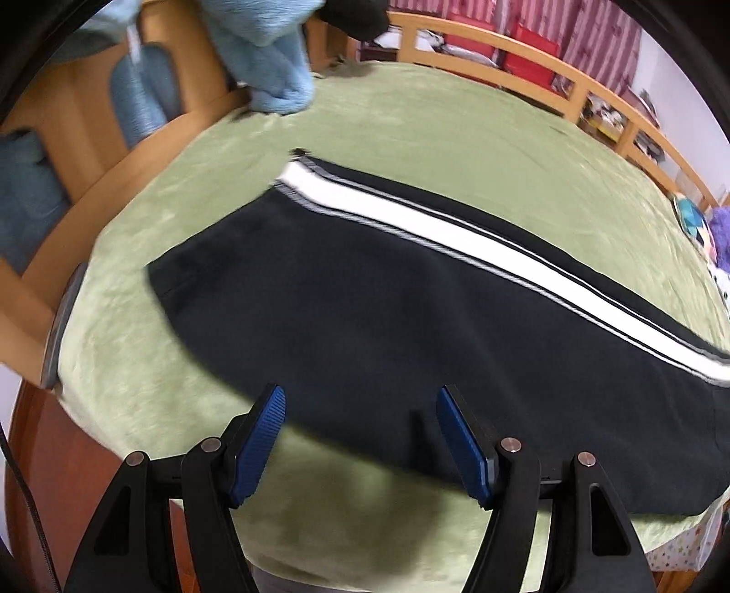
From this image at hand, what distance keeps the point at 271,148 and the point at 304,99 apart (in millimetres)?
201

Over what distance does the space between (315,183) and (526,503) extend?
0.883 feet

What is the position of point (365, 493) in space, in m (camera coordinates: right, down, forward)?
(0.003, 0.099, 0.136)

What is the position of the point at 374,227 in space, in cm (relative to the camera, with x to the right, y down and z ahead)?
(1.1, -7.4, 22.3)

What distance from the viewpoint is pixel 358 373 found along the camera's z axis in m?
0.165

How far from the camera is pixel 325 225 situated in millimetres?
220

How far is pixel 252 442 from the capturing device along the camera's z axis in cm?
7.8

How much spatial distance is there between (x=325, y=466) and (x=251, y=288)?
128mm

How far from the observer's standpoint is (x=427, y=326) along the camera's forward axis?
184 millimetres

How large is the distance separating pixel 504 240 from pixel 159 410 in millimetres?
312

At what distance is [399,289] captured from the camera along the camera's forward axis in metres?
0.197

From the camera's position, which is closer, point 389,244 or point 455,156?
point 389,244

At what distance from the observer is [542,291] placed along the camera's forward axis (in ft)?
0.682

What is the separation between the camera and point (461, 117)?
0.455m

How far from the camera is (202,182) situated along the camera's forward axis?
0.905 feet

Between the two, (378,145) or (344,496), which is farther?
(378,145)

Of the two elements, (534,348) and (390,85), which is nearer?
(534,348)
